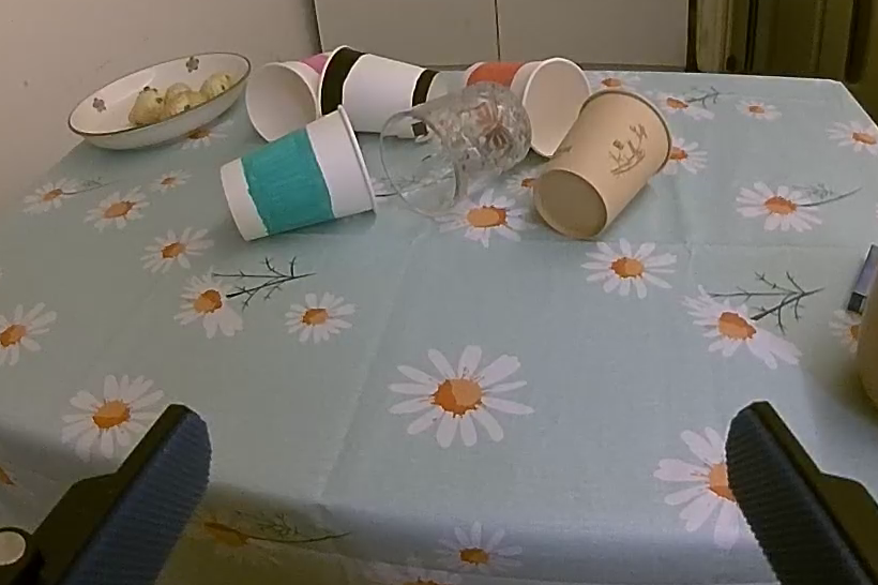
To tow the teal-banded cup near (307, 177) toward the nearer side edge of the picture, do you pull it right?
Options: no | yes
no
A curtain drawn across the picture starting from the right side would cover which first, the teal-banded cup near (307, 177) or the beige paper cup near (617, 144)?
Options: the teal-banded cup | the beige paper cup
the beige paper cup
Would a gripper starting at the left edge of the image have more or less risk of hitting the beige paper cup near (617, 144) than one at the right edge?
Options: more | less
less
